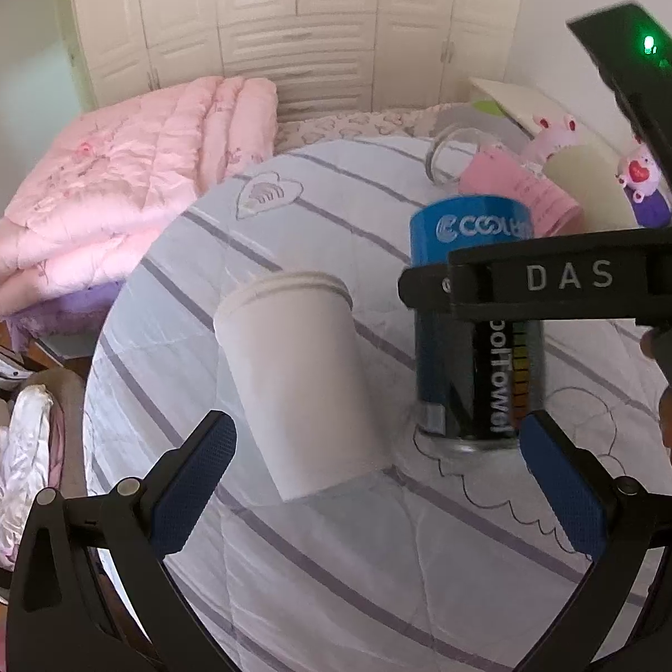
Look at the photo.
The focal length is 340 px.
(1) Do you think the white paper cup @ x=300, y=377 is narrow enough for the gripper fingers if they open to 120 millimeters? Yes or no?
Solution: Yes.
(2) For the beige cup @ x=589, y=188, the stationary target, which direction must the white paper cup @ x=300, y=377 be moved horizontally in the image?
Solution: Right.
(3) In this wrist-camera image, is the beige cup @ x=589, y=188 farther from the camera than the white paper cup @ x=300, y=377 or closer to it?
Solution: Farther.
(4) The white paper cup @ x=300, y=377 stays where it is. Does the beige cup @ x=589, y=188 need to move up or down in the image to get there?
Solution: Down.
